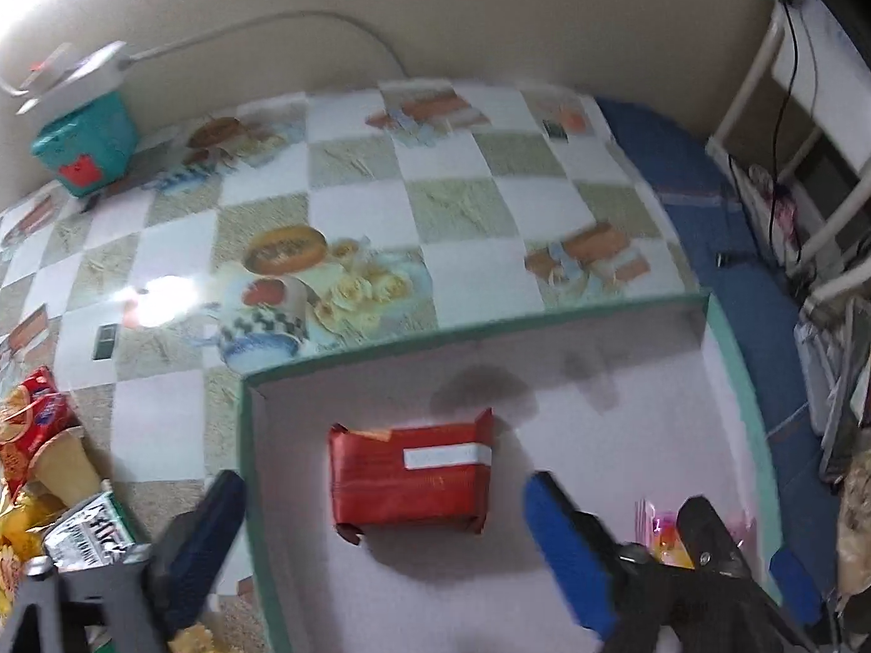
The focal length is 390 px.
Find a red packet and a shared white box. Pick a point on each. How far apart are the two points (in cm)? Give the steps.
Red packet: pixel (410, 473), depth: about 15.1 cm
Shared white box: pixel (510, 598), depth: about 15.5 cm
Offset across the image: about 8.5 cm
Depth offset = 15.5 - 15.1 = 0.4 cm
Distance = sqrt(offset across the image^2 + depth offset^2) = sqrt(8.5^2 + 0.4^2) = 8.5 cm
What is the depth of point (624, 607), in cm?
5.6
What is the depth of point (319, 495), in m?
0.174
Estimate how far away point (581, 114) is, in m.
0.274
